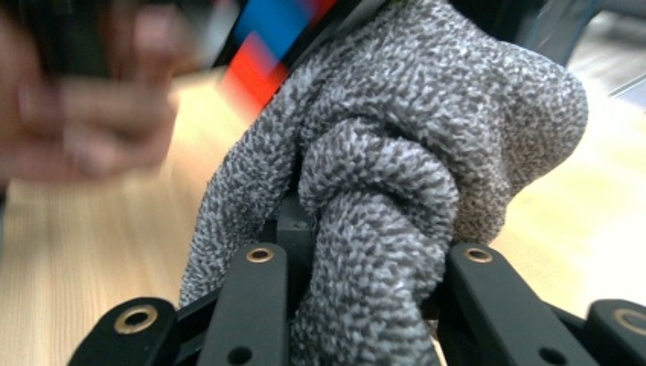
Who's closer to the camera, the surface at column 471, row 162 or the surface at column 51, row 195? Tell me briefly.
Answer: The surface at column 471, row 162.
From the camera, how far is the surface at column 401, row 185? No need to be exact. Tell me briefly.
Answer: It's about 0.07 m away.
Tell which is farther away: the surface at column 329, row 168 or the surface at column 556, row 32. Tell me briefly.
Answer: The surface at column 556, row 32 is the more distant one.
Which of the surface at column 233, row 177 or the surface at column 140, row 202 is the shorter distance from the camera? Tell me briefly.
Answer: The surface at column 233, row 177 is closer to the camera.
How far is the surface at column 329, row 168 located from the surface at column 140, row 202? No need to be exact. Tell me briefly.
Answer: They're about 0.24 m apart.
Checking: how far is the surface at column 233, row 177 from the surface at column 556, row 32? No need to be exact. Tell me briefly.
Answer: approx 1.89 m
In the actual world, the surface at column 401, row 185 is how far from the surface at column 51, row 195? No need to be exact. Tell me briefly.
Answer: Looks like 0.31 m.
